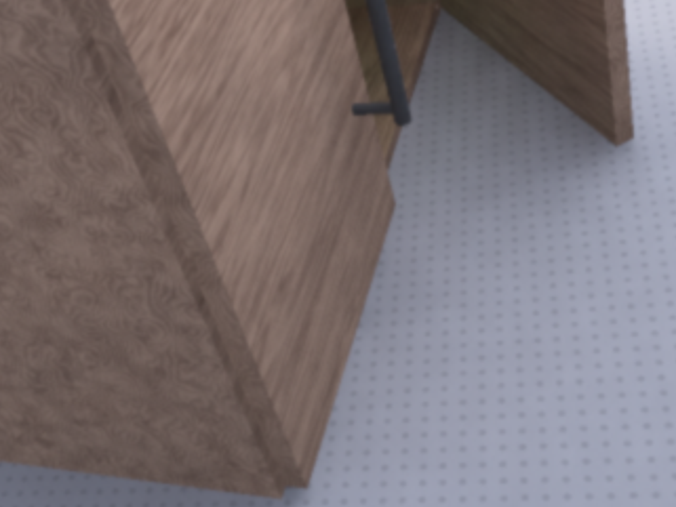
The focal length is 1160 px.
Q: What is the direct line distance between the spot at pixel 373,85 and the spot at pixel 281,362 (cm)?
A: I get 35.2cm.
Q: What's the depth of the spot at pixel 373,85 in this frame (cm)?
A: Its depth is about 92.1cm.
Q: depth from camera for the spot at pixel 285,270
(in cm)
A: Approximately 63.4cm.
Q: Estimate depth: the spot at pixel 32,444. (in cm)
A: The spot at pixel 32,444 sits about 71.4cm away.
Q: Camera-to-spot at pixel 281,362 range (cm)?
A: 63.2cm or so.
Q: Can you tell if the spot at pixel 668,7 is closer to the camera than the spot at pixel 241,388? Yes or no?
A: No
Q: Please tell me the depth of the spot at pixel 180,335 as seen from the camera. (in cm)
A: 58.6cm or so.
